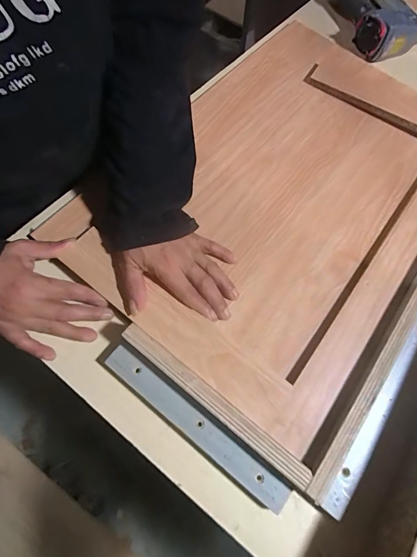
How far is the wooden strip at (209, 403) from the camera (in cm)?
32.6
